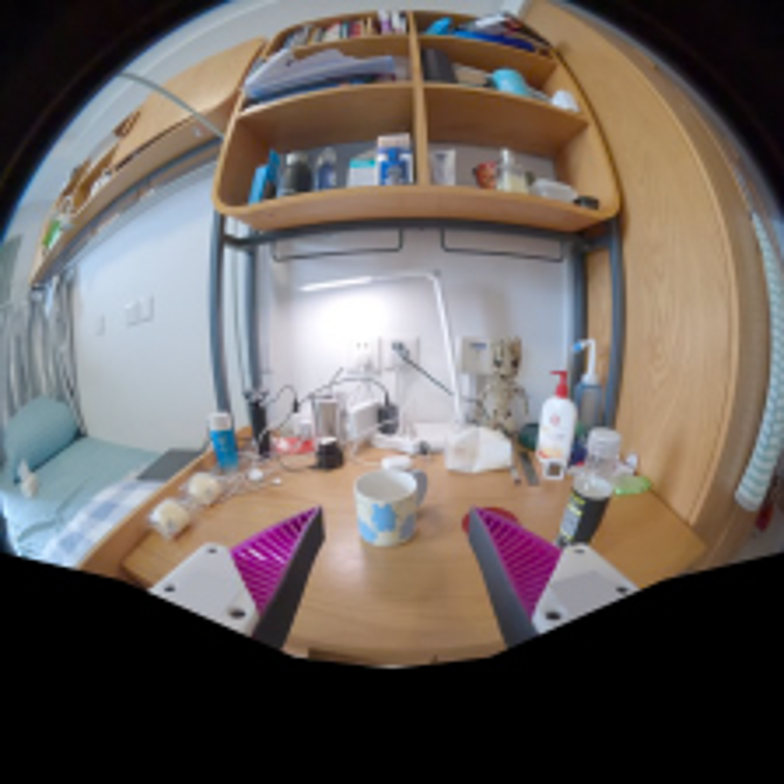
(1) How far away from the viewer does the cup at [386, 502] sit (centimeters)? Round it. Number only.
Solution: 36
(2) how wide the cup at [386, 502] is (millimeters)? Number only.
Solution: 76
